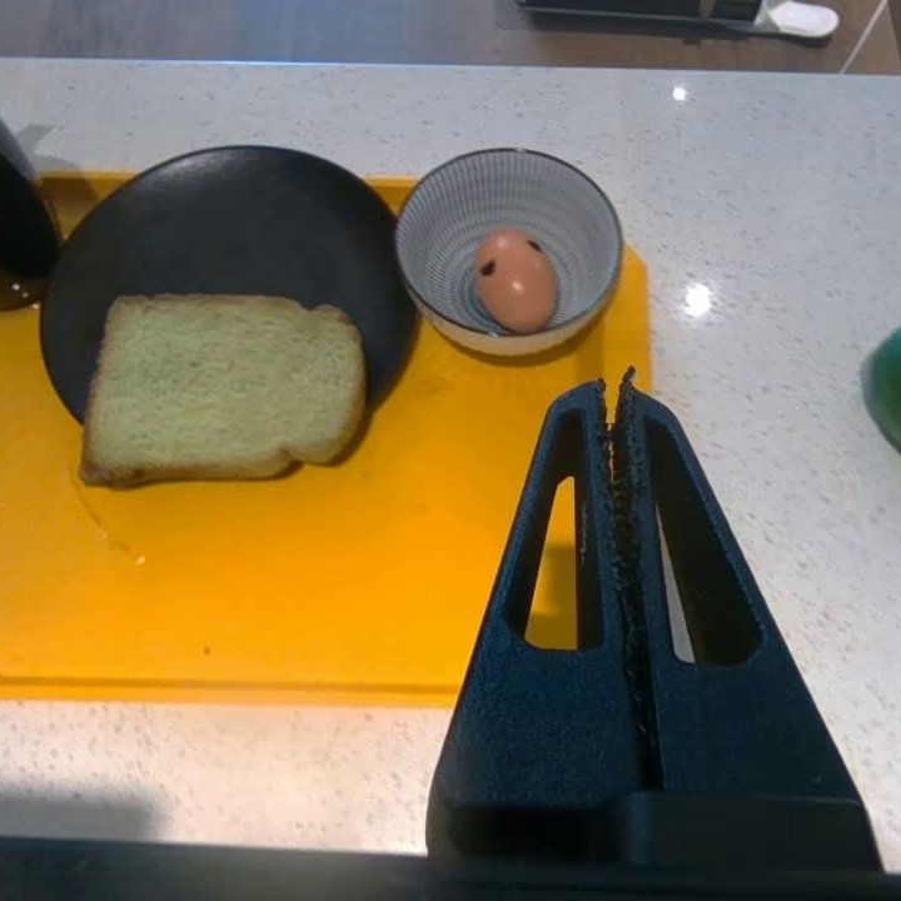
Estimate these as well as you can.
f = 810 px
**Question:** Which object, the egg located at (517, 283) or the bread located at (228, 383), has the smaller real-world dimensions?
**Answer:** the egg

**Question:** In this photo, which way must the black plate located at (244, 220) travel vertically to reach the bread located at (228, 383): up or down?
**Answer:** down

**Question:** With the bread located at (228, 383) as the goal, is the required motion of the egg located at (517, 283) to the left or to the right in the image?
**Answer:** left

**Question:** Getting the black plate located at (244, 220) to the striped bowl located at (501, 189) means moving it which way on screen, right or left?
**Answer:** right

